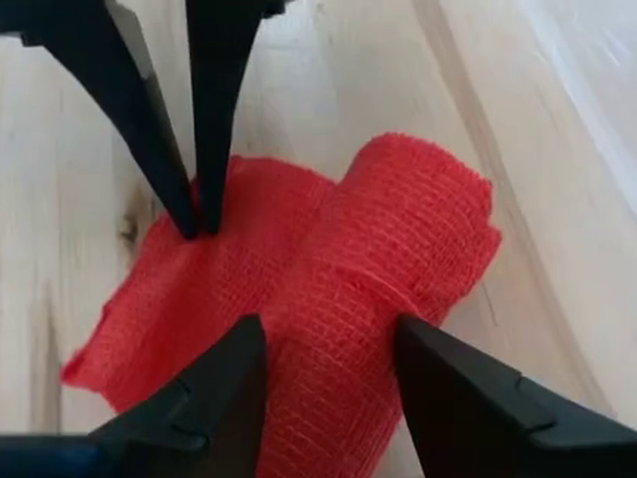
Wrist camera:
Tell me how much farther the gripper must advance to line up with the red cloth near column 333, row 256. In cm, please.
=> 1.9 centimetres
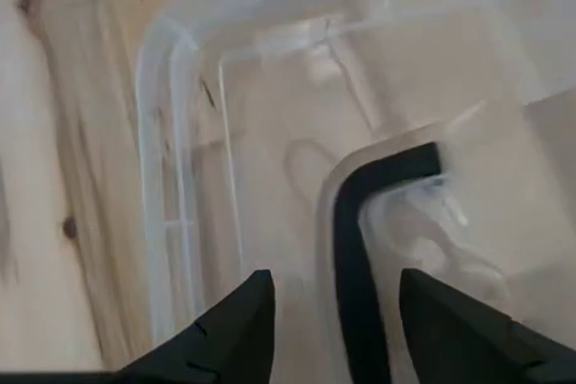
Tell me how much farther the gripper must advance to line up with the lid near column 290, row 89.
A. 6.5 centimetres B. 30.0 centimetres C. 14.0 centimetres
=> A
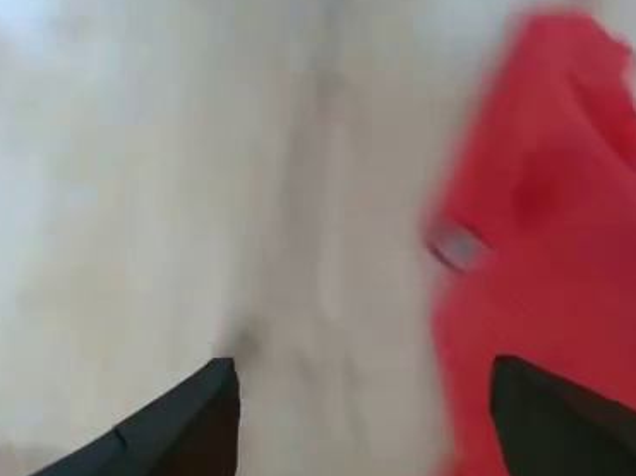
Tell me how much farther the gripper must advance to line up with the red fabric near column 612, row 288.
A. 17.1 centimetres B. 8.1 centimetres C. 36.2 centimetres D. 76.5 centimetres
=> B
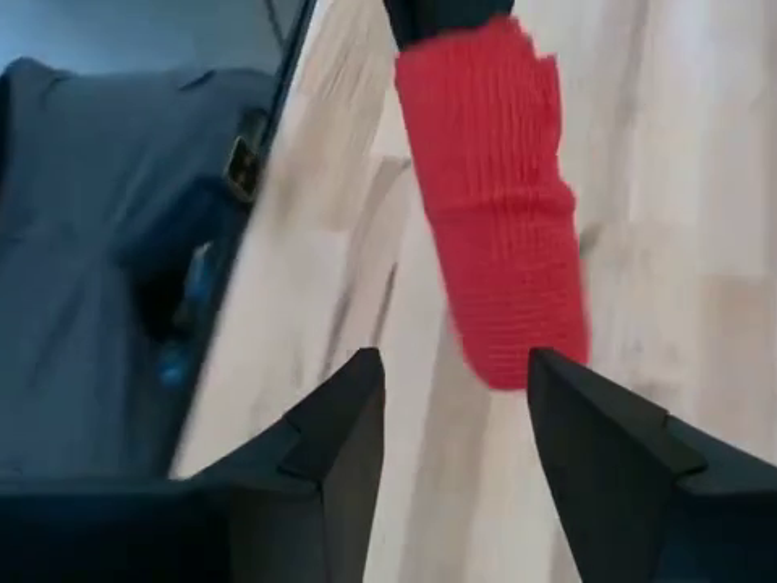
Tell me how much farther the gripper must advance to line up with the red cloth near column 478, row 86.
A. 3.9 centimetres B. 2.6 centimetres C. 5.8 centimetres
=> C
